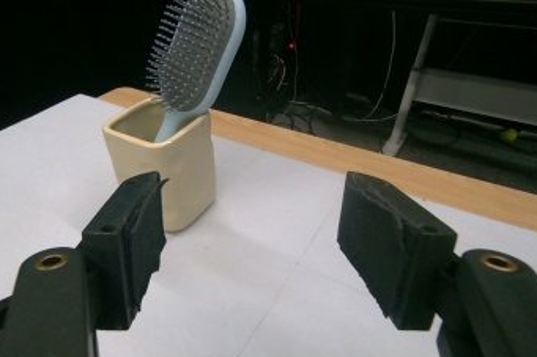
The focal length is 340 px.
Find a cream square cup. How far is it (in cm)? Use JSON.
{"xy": [180, 158], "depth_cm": 29.8}
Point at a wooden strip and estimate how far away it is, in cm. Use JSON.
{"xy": [511, 206], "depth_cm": 37.6}
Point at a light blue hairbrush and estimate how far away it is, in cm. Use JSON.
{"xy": [203, 24], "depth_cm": 29.0}
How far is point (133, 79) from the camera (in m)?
1.572
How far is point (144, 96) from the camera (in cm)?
67.0
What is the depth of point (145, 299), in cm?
29.1
